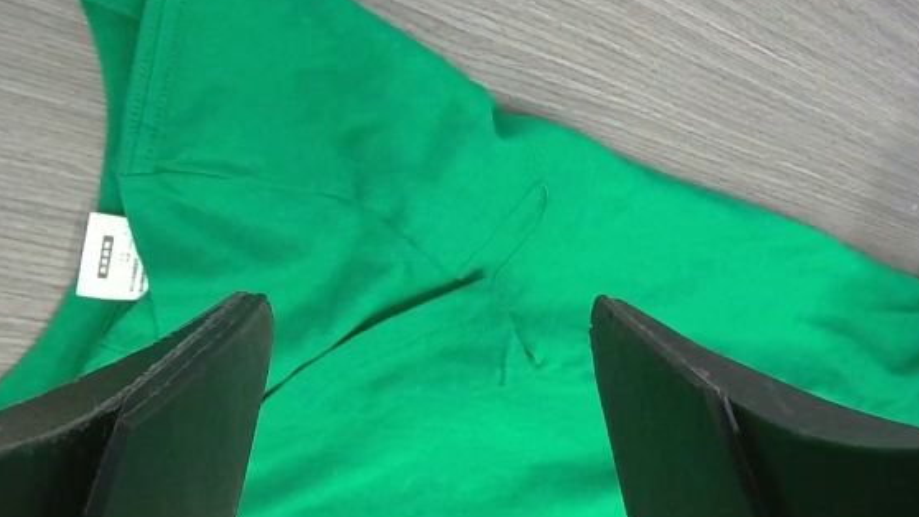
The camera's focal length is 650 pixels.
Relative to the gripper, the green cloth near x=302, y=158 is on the left.
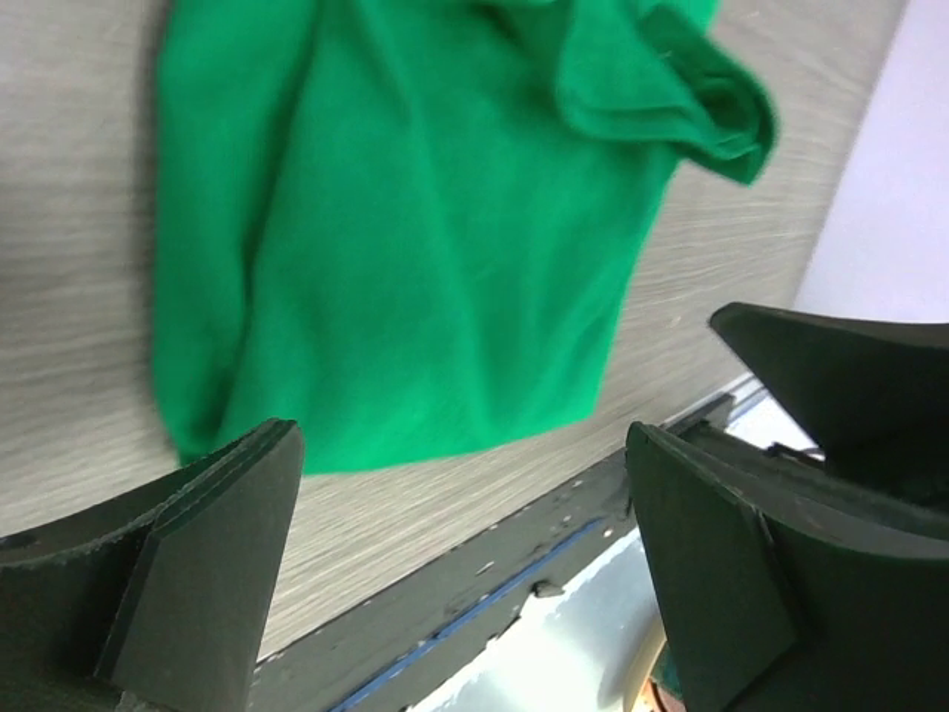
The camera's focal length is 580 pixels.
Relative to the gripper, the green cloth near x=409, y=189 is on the left.
